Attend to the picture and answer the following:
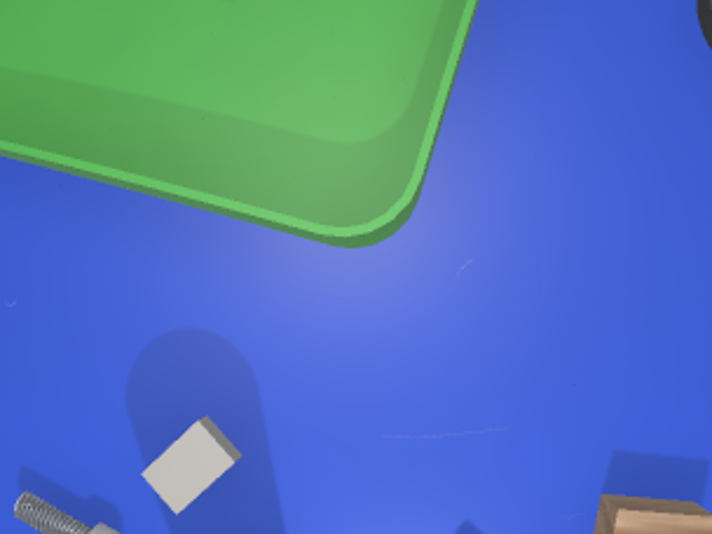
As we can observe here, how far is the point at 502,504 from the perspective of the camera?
31.2 cm

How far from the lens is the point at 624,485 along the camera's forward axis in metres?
0.308

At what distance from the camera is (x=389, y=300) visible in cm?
32.3

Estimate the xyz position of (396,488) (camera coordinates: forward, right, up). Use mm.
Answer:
(316, 19, -105)

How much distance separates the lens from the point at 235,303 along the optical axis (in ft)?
1.076

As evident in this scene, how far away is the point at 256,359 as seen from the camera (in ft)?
1.068

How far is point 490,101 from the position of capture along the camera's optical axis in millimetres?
326

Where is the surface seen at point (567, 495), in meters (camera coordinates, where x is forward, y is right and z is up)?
(0.310, 0.101, -0.109)

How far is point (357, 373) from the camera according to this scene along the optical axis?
0.322 meters

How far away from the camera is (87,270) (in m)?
0.335

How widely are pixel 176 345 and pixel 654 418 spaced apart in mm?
236
